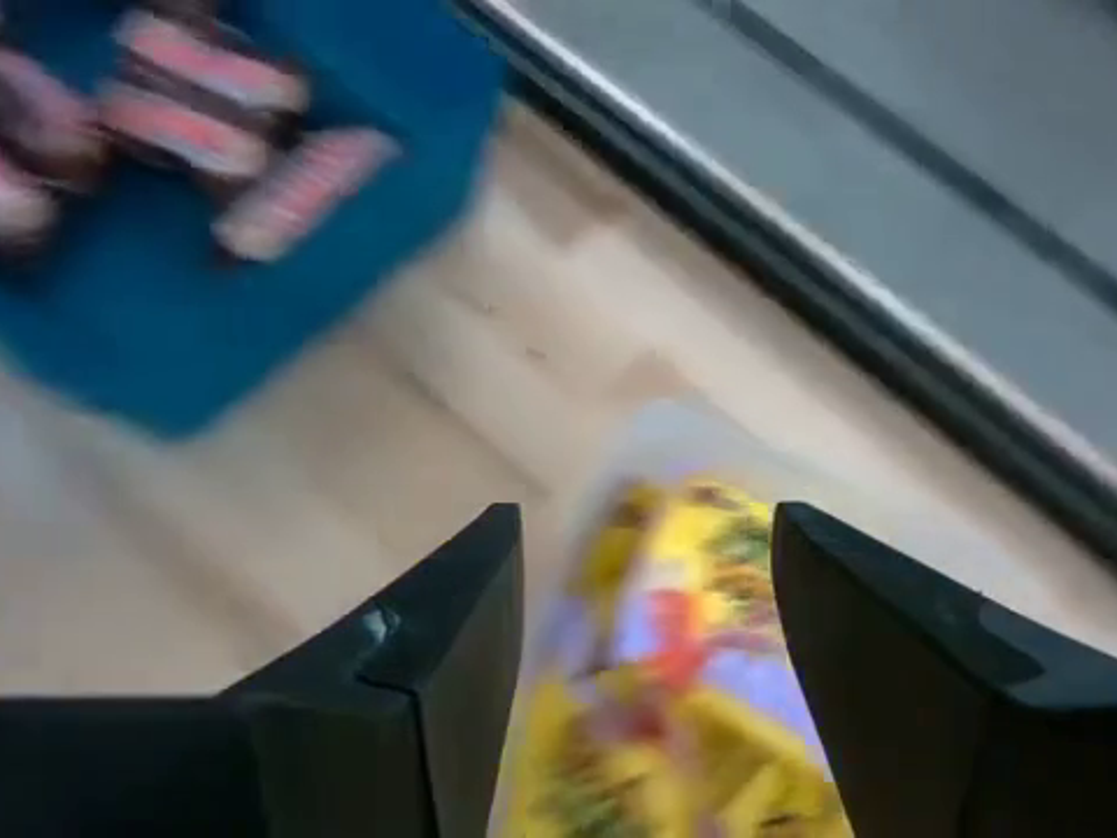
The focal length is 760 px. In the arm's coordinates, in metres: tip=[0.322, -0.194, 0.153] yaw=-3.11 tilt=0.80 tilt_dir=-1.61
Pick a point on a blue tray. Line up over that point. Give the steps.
Blue tray: at (380, 50)
Where the gripper would land: (608, 650)
Gap right in the picture ≈ -0.096 m
Gap up in the picture ≈ 0.249 m
Picture right, in the arm's axes = (cos(yaw), sin(yaw)) = (cos(-3.11), sin(-3.11)) = (-1.000, -0.032)
Picture up, in the arm's axes = (-sin(yaw), cos(yaw)) = (0.032, -1.000)
Move = gap right × picture right + gap up × picture up = -0.096 × (-1.000, -0.032) + 0.249 × (0.032, -1.000) = (0.104, -0.246) m
New position = tip + move = (0.322, -0.194) + (0.104, -0.246) = (0.426, -0.440) m
Length of the move = √(0.104² + (-0.246)²) = 0.267 m
Already lined up (within 0.02 m)? 0.267 ≥ 0.02, so no
